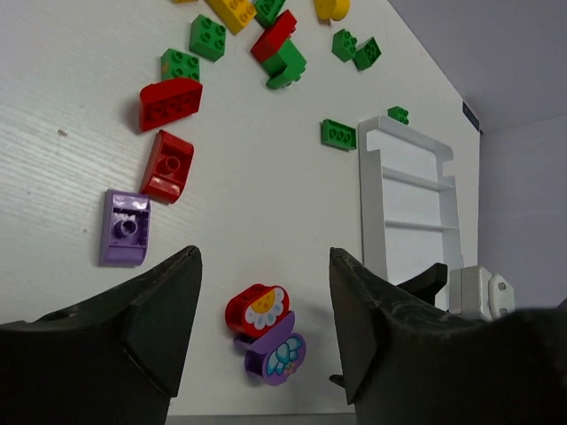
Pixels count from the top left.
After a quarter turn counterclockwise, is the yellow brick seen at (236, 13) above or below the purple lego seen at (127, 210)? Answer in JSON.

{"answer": "above"}

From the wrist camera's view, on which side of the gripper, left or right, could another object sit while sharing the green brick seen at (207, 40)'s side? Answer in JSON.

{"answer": "left"}

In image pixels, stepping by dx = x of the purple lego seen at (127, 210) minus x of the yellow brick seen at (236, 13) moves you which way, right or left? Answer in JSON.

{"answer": "left"}

